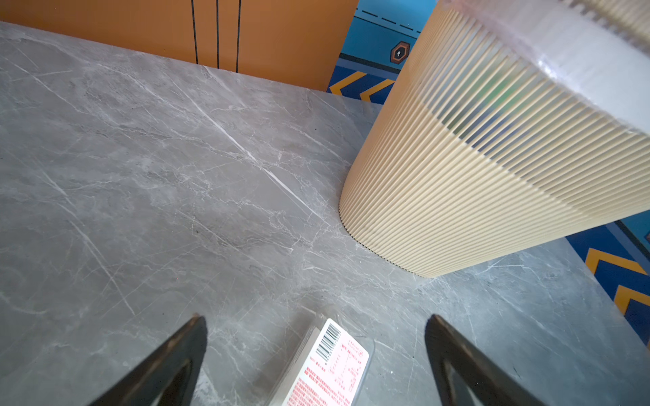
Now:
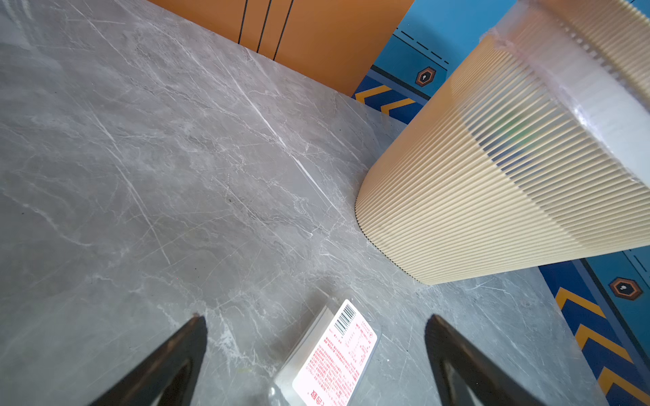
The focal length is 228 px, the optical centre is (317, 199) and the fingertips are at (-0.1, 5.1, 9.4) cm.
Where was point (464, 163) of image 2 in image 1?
[431, 146]
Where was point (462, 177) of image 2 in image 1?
[433, 162]
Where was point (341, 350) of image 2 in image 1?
[326, 378]
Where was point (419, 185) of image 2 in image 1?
[393, 178]
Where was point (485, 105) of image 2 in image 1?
[440, 75]
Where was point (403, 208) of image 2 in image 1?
[383, 203]
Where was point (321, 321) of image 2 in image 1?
[306, 346]
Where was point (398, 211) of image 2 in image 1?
[379, 208]
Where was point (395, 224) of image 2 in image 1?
[379, 222]
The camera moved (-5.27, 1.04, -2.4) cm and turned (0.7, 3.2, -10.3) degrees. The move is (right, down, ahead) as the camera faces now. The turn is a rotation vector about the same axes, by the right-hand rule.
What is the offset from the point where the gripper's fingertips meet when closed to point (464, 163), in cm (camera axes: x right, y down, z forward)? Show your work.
Same point in image 1: (431, 146)
Lens distortion: small
Without the rotation = (431, 146) rotated by (-0.7, -3.2, 10.3) degrees = (422, 170)
Disparity in x = 422 − 464 = -42 px
Pixels from centre = 422 − 317 = 105 px
Depth = (focal length × move right − pixels from centre × move ahead) / disparity = (228 × (-5.27) − 105 × (-2.4)) / (-42) = (-1201.56 − (-252)) / (-42) = -949.56 / (-42) = 22.6 cm
Right of the camera ≈ 14.7 cm
Down from the camera ≈ -3.3 cm
Offset = (right, down, depth) − fingertips = (14.7, -3.3, 22.6) − (-0.1, 5.1, 9.4) = (14.8, -8.4, 13.2) cm
Between the fingers? no
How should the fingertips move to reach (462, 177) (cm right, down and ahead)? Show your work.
Same point in image 1: (433, 162)
Lens distortion: small
Without the rotation = (433, 162) rotated by (-0.7, -3.2, 10.3) degrees = (422, 185)
Disparity in x = 422 − 462 = -40 px
Pixels from centre = 422 − 317 = 105 px
Depth = (focal length × move right − pixels from centre × move ahead) / disparity = (228 × (-5.27) − 105 × (-2.4)) / (-40) = (-1201.56 − (-252)) / (-40) = -949.56 / (-40) = 23.7 cm
Right of the camera ≈ 15.3 cm
Down from the camera ≈ -2.2 cm
Offset = (right, down, depth) − fingertips = (15.3, -2.2, 23.7) − (-0.1, 5.1, 9.4) = (15.4, -7.3, 14.3) cm
Between the fingers? no
